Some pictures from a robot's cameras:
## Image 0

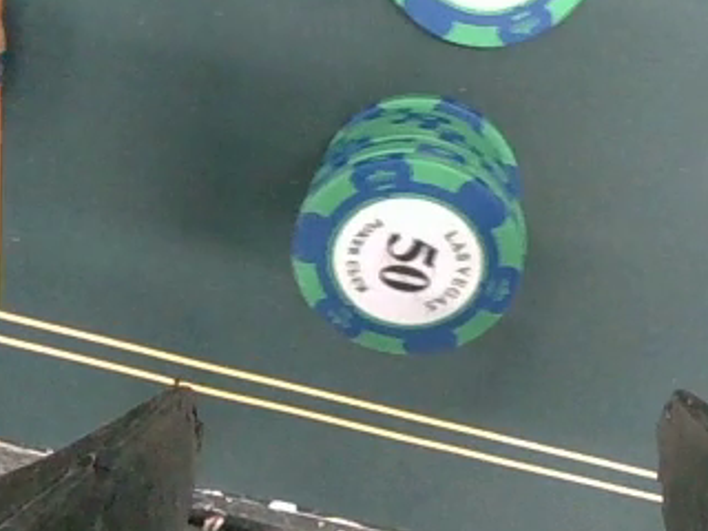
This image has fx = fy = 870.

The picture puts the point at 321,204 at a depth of 14.8 centimetres.
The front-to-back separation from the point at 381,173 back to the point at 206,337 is 6.1 centimetres.
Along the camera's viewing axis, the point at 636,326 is 19.0 centimetres out.
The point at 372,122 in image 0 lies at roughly 16.1 centimetres from the camera.
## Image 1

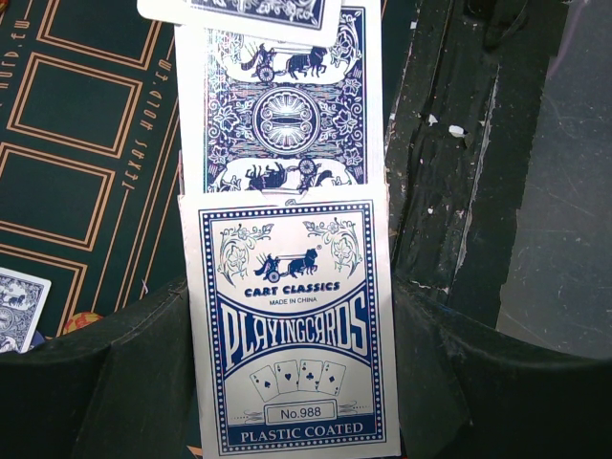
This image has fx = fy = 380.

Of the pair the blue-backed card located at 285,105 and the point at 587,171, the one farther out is the point at 587,171.
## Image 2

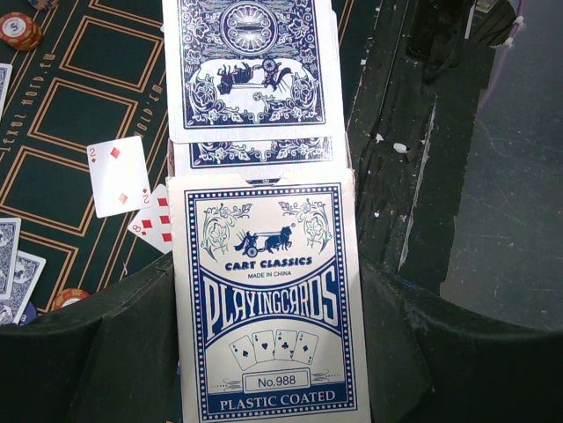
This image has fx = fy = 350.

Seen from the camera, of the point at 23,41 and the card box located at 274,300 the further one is the point at 23,41.
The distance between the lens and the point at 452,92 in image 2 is 44.4 centimetres.
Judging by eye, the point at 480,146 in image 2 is 43.2 centimetres from the camera.
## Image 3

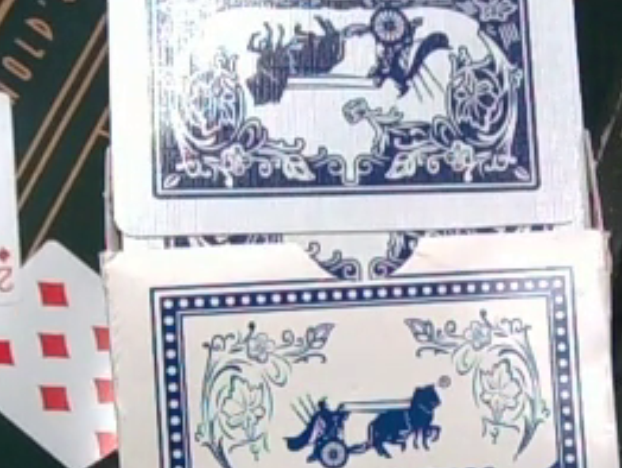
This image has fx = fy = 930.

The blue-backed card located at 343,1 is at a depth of 13.2 centimetres.
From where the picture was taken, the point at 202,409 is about 11.7 centimetres away.
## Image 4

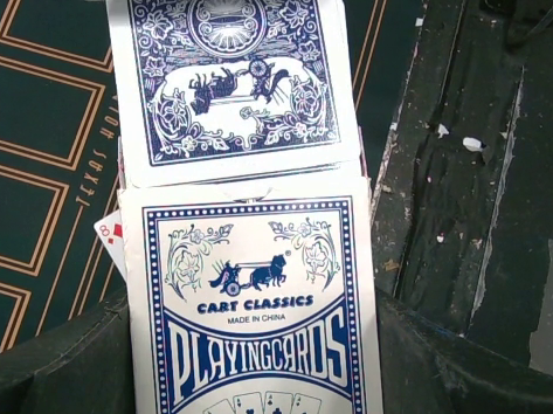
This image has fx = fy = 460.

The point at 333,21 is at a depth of 13.0 centimetres.
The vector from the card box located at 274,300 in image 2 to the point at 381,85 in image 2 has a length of 40.5 centimetres.
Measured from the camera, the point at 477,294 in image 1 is 38.2 centimetres away.
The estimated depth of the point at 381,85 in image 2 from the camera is 44.3 centimetres.
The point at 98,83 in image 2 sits 41.5 centimetres from the camera.
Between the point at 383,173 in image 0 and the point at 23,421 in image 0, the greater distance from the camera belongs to the point at 23,421 in image 0.
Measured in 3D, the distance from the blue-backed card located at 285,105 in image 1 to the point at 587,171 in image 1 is 43.2 centimetres.
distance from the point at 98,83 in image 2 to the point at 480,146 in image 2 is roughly 48.2 centimetres
